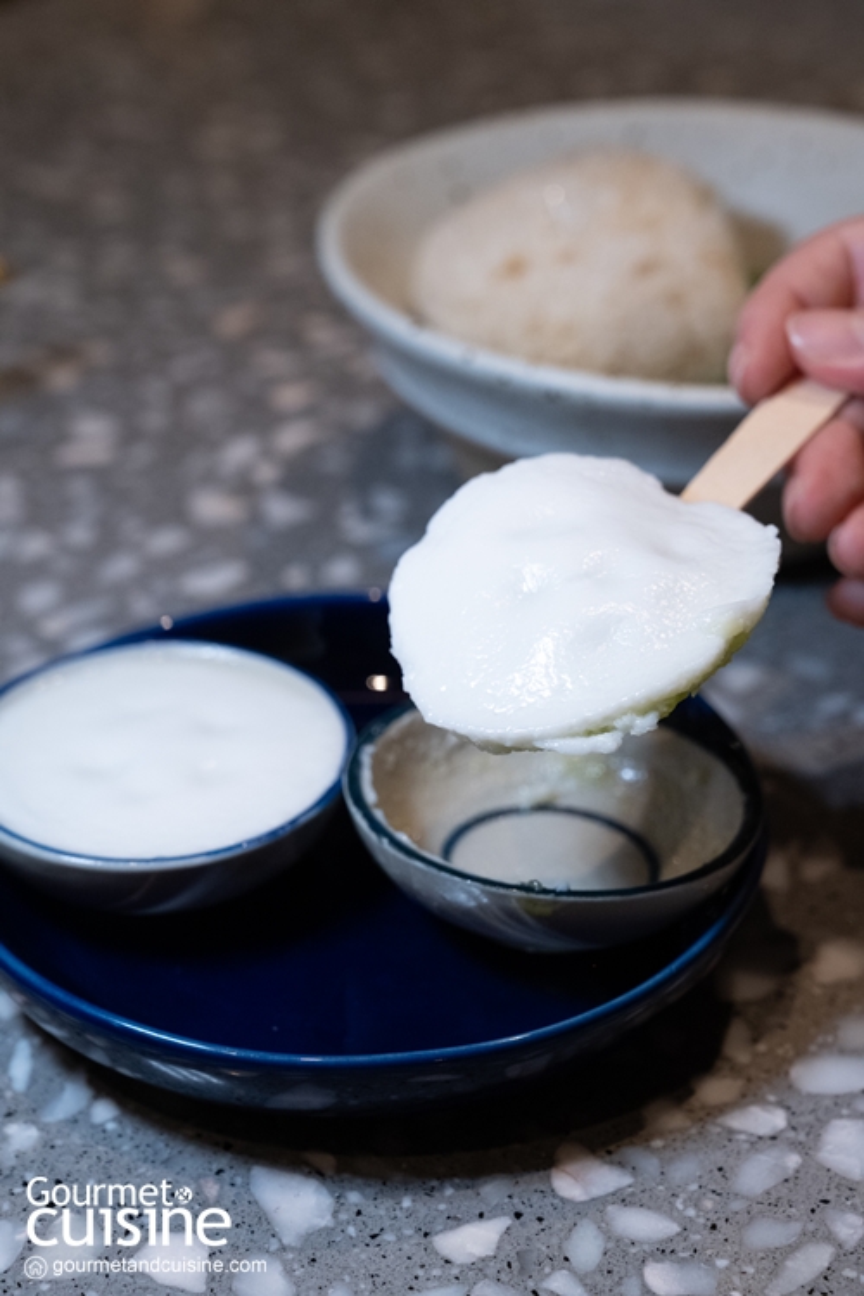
I'm wondering how far the wooden spoon at (764, 443) is from the white ceramic bowl at (559, 826).
Answer: 7.9 centimetres
Estimate the distance from the camera to the wooden spoon at (764, 443).
Answer: 37.0 centimetres
How far away from the viewer does the coconut pudding on spoon at (588, 588) sit?
Answer: 32.2 centimetres
